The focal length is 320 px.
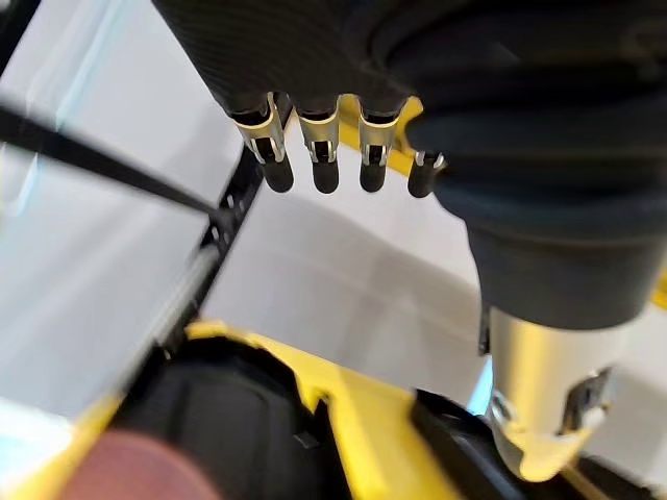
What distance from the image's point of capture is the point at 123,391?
0.23 m

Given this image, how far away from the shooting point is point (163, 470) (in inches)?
6.76

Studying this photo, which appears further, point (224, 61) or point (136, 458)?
point (136, 458)

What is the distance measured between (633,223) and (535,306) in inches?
0.84

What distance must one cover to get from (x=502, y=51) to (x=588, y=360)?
0.06 m

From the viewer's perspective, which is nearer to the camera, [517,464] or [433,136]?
[433,136]

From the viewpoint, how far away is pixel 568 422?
77 millimetres

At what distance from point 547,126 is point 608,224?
1.6 centimetres

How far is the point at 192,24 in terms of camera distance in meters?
0.06

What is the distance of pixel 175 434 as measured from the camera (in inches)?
7.77

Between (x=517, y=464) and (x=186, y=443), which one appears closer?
(x=517, y=464)

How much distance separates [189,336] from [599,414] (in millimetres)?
323

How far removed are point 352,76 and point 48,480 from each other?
0.20 meters

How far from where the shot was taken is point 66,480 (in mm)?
149

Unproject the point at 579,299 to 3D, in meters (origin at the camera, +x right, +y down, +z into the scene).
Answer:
(0.041, 0.005, 0.056)

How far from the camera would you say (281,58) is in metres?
0.07

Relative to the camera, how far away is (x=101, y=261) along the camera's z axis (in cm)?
70.3

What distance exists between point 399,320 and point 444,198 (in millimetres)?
699

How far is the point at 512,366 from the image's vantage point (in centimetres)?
7.4

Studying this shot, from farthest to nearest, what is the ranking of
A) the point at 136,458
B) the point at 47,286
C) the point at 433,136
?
the point at 47,286, the point at 136,458, the point at 433,136

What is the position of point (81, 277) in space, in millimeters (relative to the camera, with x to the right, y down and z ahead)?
(-549, 17, 702)

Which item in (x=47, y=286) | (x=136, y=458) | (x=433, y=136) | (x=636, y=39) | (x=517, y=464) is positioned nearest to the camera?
(x=636, y=39)

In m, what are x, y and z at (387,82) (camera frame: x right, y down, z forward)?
(0.009, -0.036, 0.063)
